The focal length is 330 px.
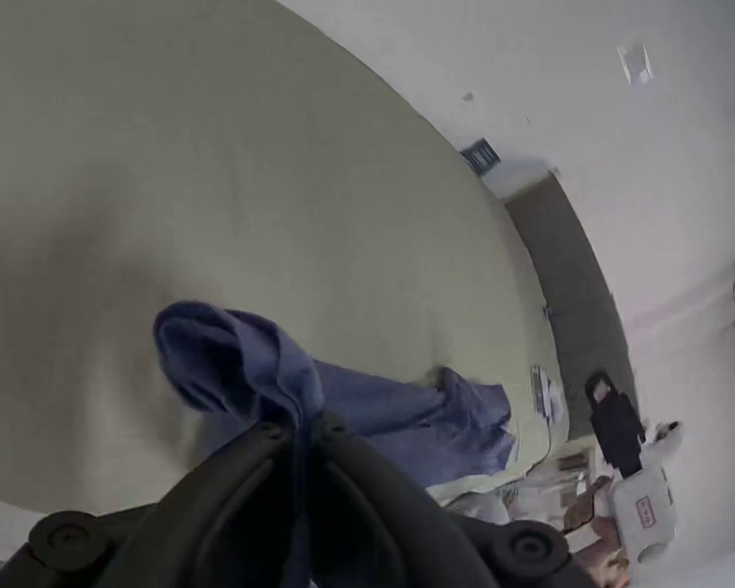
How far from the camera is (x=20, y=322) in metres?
0.124

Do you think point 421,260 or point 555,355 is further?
point 555,355

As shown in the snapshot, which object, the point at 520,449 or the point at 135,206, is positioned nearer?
the point at 135,206

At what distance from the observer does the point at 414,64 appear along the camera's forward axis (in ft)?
3.061

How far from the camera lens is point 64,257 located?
0.522 ft

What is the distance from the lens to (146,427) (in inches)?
6.86

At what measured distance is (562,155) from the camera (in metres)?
1.336

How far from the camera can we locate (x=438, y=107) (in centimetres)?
110.3

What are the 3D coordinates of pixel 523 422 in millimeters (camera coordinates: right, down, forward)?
(409, 326, 742)

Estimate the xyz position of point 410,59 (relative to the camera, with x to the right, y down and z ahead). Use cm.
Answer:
(18.3, -78.8, 91.6)

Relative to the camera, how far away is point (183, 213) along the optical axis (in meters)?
0.251

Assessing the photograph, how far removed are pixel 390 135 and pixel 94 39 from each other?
627 millimetres

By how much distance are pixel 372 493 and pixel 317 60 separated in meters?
0.805

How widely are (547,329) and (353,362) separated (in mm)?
1022

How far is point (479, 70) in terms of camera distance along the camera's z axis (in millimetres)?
961

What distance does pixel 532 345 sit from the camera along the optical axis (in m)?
0.950

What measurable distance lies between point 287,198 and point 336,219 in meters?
0.078

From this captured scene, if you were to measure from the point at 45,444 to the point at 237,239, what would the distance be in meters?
0.240

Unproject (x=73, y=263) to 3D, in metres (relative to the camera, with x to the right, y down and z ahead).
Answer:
(-0.207, -0.019, 0.164)

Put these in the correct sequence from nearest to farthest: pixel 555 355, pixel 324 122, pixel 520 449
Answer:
pixel 324 122, pixel 520 449, pixel 555 355

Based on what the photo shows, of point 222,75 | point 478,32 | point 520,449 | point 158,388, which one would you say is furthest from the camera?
point 478,32

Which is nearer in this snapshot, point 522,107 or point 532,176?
point 522,107

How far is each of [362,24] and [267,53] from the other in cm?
54.5
